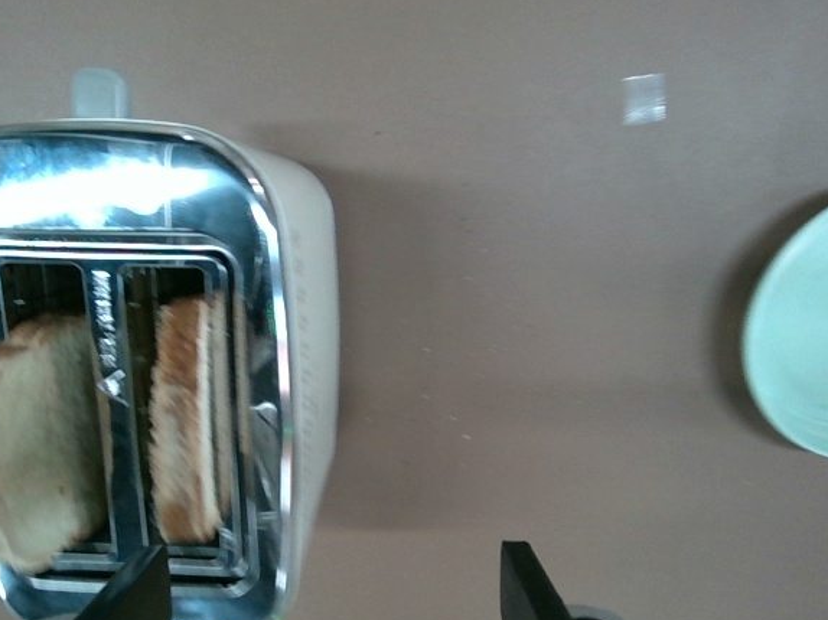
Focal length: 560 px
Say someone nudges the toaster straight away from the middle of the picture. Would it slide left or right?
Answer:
left
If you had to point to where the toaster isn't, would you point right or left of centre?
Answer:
right
